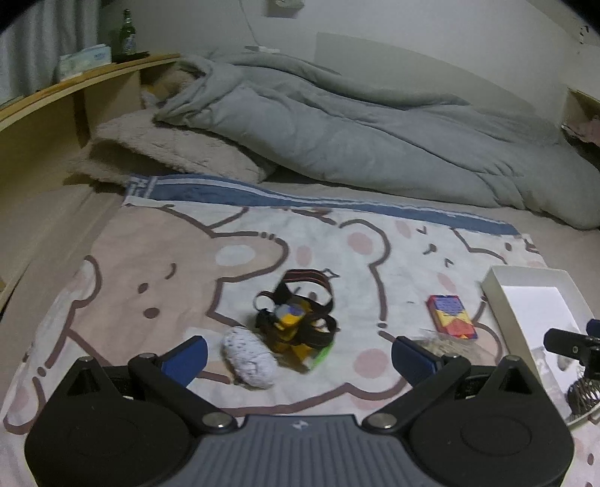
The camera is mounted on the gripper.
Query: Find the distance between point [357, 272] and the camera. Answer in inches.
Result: 17.5 inches
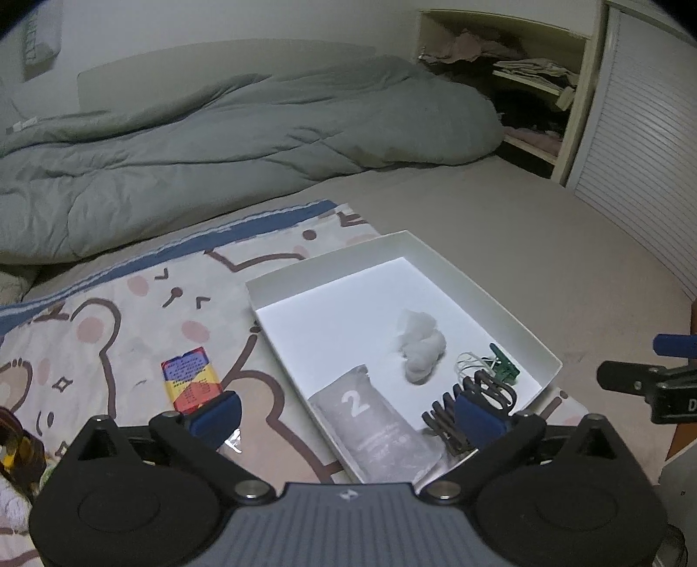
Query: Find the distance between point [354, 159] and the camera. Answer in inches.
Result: 30.7 inches
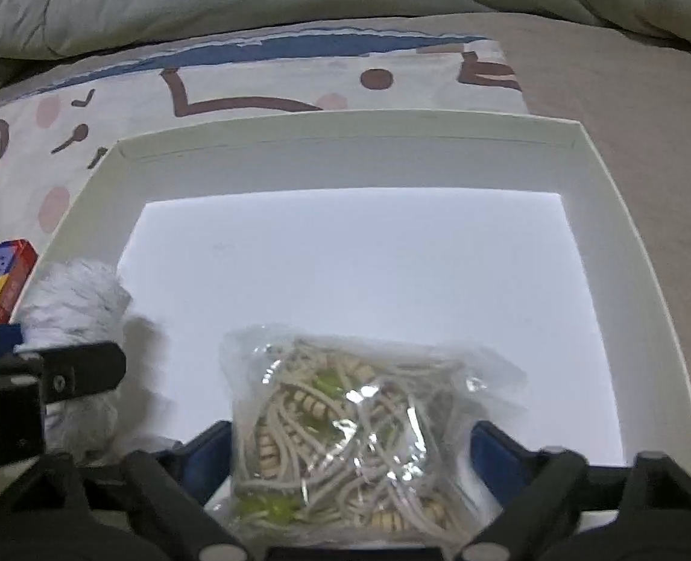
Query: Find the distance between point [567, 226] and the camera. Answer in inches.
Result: 8.9 inches
